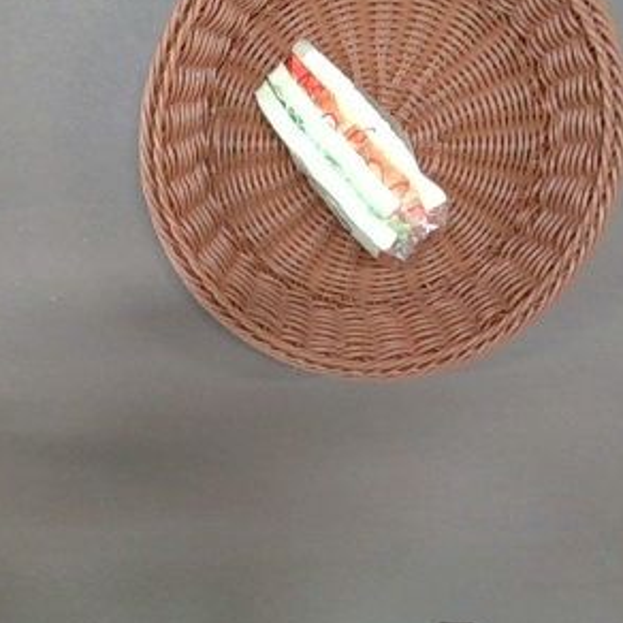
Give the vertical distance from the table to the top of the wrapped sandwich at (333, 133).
129 millimeters

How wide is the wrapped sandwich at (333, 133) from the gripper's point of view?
53 millimeters

